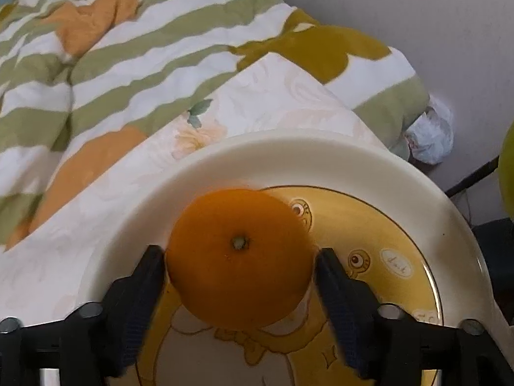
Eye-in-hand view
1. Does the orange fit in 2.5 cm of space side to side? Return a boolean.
false
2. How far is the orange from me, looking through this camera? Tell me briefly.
Maybe 9.4 cm.
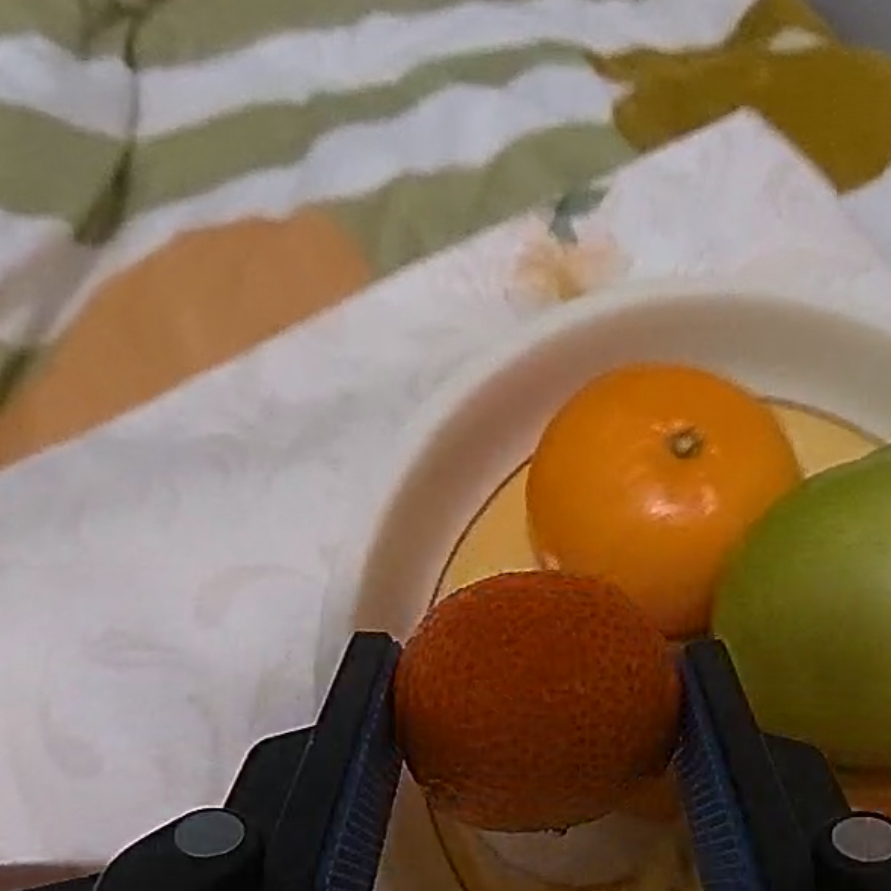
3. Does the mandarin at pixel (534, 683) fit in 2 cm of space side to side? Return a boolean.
false
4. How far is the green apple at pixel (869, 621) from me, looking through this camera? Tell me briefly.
Maybe 13.4 cm.
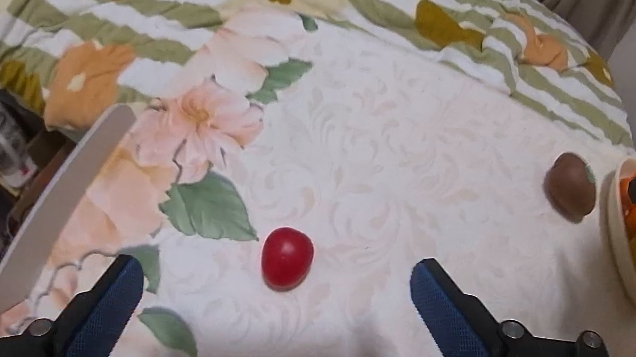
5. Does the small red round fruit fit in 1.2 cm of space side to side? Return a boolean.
false
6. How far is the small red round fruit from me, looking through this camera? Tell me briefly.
Maybe 17.9 cm.
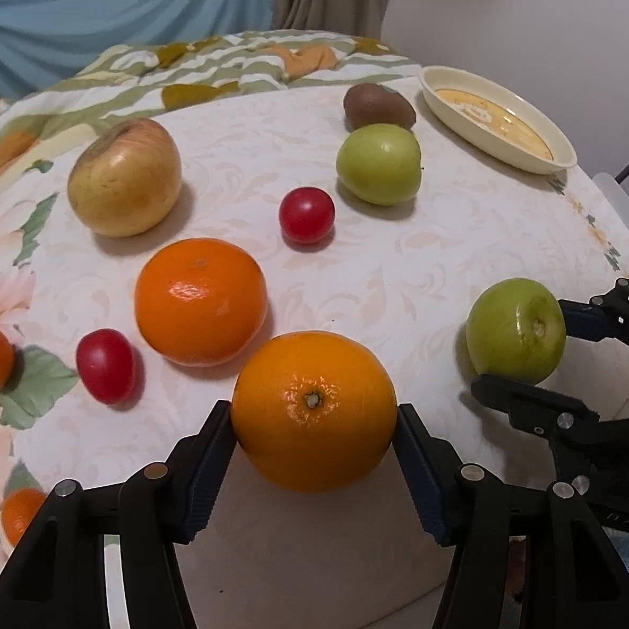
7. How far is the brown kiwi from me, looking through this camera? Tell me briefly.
Maybe 21.2 cm.
